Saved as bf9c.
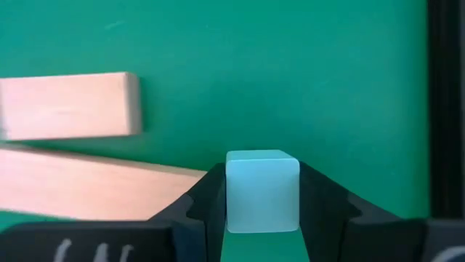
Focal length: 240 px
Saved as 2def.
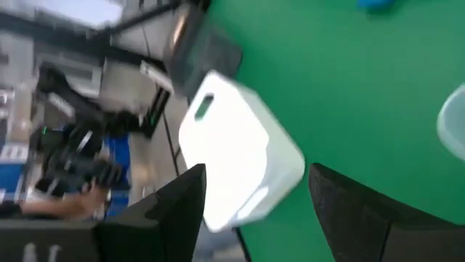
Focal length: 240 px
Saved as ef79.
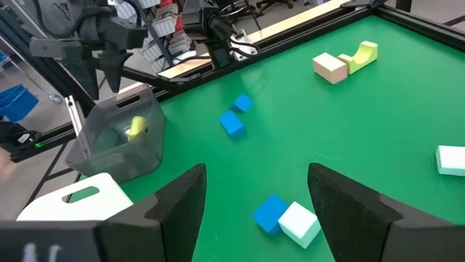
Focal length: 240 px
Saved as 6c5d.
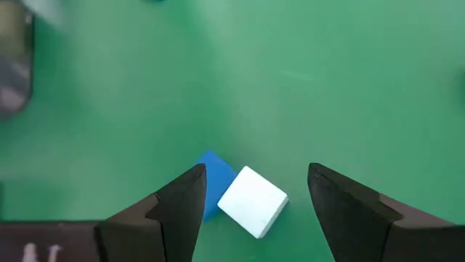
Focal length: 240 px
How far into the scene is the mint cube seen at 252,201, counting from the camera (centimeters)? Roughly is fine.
approximately 13 cm

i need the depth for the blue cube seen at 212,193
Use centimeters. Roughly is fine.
approximately 15 cm

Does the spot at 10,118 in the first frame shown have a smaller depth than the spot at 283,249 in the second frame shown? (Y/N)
Y

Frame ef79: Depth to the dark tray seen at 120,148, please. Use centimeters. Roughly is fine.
approximately 36 cm

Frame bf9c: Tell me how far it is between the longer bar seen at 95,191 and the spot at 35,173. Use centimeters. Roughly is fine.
approximately 3 cm

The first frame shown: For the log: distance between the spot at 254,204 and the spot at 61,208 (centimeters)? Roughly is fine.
approximately 10 cm

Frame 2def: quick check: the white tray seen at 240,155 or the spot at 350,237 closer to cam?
the spot at 350,237

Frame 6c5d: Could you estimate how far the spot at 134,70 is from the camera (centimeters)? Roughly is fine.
approximately 23 cm

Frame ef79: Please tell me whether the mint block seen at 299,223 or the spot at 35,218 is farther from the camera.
the spot at 35,218

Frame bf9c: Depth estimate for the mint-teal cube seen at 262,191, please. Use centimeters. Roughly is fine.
approximately 9 cm

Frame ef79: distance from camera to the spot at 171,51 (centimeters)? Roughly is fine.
approximately 264 cm

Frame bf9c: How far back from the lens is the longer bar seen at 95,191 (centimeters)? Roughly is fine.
approximately 12 cm

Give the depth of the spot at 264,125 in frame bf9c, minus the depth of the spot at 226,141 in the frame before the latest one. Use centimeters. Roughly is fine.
-27 cm

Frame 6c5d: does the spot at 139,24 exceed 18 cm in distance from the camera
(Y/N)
Y

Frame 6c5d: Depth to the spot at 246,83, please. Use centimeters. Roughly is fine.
approximately 20 cm

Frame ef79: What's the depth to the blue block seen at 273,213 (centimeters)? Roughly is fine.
approximately 27 cm

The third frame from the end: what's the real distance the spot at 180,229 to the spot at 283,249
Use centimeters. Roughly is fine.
approximately 31 cm

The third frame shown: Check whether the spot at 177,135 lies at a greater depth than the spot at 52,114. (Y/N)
N

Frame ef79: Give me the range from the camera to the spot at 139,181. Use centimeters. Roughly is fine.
approximately 41 cm

